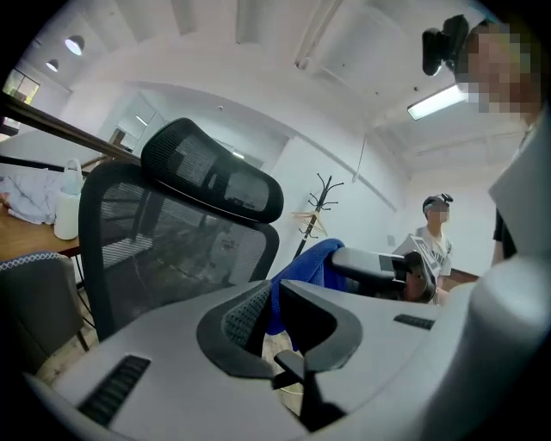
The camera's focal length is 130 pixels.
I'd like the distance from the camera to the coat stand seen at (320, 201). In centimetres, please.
133 cm
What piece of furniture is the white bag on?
A wooden table.
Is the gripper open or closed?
Partly open.
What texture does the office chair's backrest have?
It has a see-through mesh texture.
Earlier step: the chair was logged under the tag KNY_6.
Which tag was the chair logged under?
The chair was logged under the tag KNY_6.
